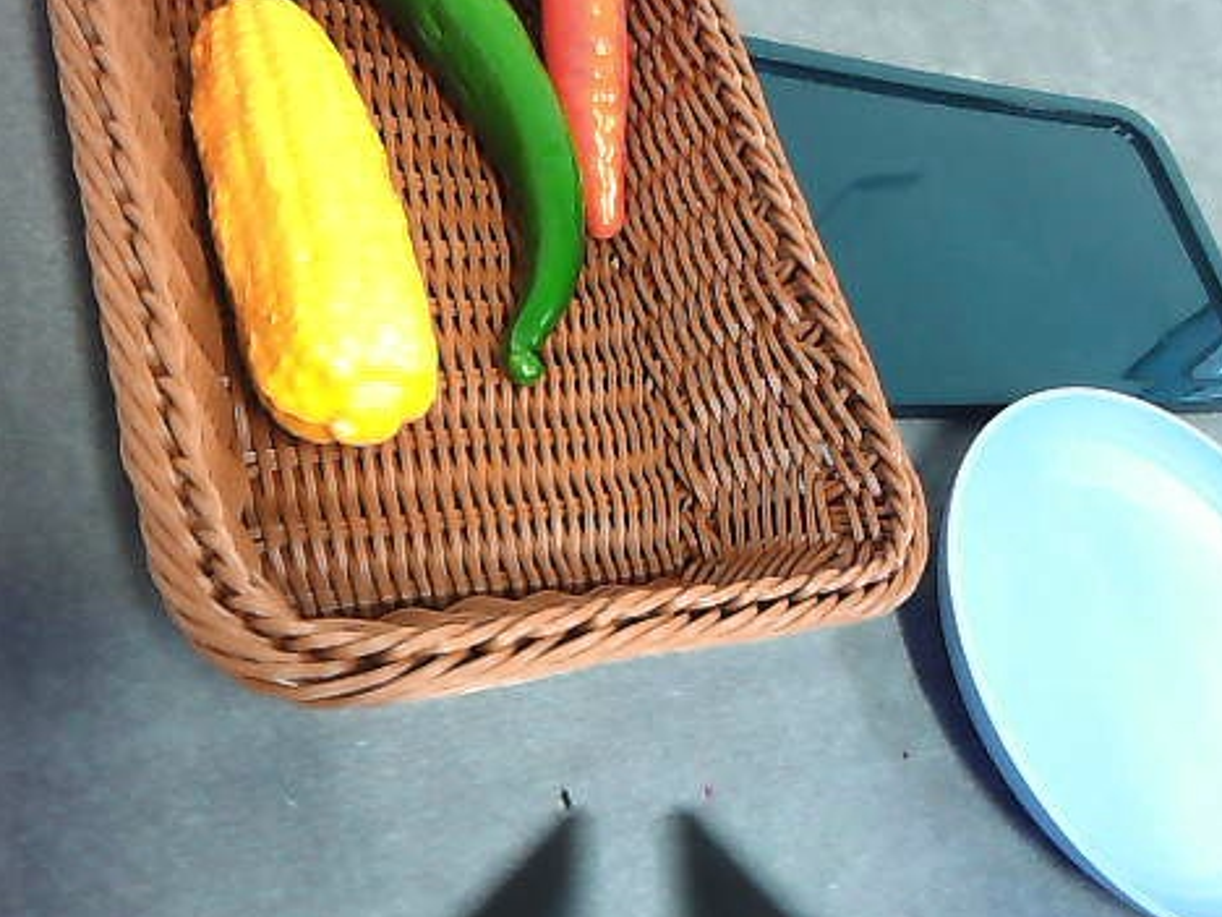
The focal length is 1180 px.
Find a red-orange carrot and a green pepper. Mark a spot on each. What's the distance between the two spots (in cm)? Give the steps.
Red-orange carrot: pixel (588, 61), depth ~ 36.3 cm
Green pepper: pixel (484, 84), depth ~ 35.4 cm
Gap across the image ~ 3.3 cm
Depth gap = 36.3 - 35.4 = 0.9 cm
Distance = sqrt(gap across the image**2 + depth gap**2) = sqrt(3.3**2 + 0.9**2) = 3.4 cm
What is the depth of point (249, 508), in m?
0.290
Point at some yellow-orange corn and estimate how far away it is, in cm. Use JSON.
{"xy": [312, 218], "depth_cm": 27.6}
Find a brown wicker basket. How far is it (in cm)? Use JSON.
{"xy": [562, 636], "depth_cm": 26.3}
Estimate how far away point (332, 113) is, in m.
0.296
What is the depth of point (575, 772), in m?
0.315
